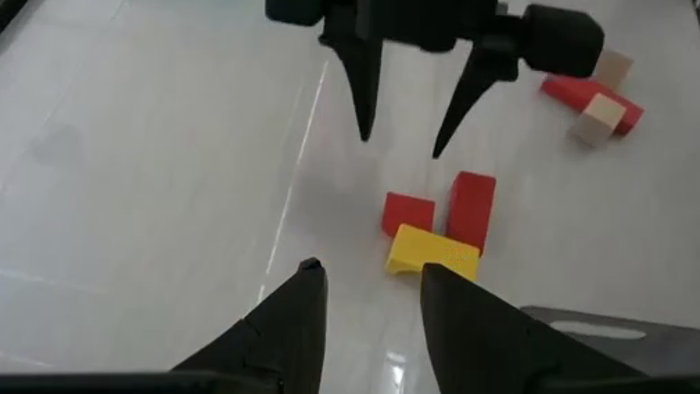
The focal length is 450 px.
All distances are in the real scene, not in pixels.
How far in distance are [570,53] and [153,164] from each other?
313 mm

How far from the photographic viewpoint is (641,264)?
14.24 inches

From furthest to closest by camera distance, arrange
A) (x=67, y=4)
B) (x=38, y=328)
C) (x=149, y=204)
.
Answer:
(x=67, y=4) > (x=149, y=204) > (x=38, y=328)

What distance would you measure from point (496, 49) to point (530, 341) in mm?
202

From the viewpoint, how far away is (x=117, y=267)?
0.33 metres

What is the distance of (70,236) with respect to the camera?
1.097 feet

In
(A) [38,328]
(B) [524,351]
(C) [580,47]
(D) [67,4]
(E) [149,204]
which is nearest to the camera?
(B) [524,351]

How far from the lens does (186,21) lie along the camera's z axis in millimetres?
453

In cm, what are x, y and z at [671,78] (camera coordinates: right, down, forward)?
(32.7, -12.1, 46.5)

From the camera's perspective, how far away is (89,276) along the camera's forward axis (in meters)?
0.32

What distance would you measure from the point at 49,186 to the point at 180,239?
0.397ft

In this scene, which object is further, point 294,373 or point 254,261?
point 254,261

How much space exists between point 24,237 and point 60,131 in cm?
10.1

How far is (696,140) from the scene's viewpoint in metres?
0.43

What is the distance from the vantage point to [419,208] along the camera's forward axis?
0.34 meters

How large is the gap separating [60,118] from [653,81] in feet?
1.87

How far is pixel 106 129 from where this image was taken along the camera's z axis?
0.38 m

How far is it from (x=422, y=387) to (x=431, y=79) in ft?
0.92

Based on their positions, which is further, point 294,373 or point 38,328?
point 38,328

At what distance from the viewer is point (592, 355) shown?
0.06 m

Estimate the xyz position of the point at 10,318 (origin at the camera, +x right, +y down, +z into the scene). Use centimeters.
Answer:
(-23.8, 8.5, 30.2)

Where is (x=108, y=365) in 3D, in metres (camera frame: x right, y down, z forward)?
(-0.163, 0.113, 0.293)

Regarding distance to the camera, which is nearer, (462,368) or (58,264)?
(462,368)
